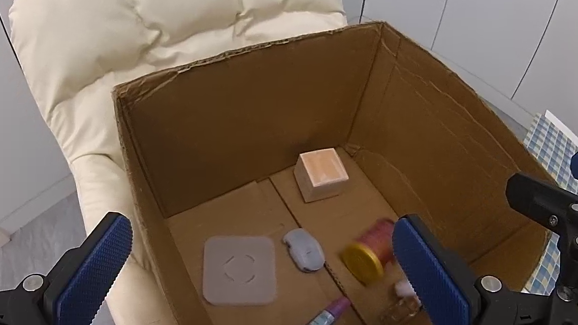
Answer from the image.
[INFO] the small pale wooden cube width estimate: 6.5 cm.
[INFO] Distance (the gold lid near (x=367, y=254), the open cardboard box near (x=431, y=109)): 17.1 cm.
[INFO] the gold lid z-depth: 30.0 cm.
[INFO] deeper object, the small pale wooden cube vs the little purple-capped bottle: The small pale wooden cube.
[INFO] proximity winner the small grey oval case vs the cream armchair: The small grey oval case.
